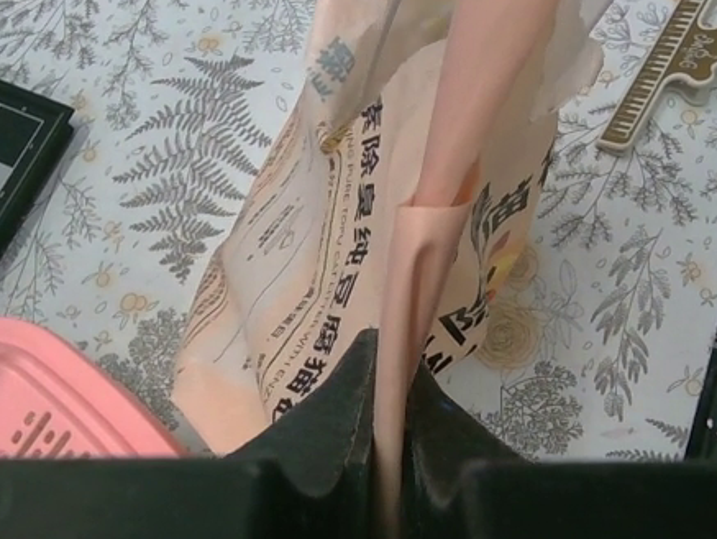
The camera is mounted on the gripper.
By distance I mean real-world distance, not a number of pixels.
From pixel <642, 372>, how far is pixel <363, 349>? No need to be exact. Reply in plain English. ~10 inches
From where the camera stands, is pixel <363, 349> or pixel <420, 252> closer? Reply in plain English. Pixel <420, 252> is the nearer one.
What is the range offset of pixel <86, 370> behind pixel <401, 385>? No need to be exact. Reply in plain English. 8 inches farther.
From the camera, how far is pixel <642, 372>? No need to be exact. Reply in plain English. 13 inches or so.
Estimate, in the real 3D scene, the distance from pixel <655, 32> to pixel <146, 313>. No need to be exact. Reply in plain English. Just about 14 inches.
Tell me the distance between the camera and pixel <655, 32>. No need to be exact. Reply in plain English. About 15 inches.
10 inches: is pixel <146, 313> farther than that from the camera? yes
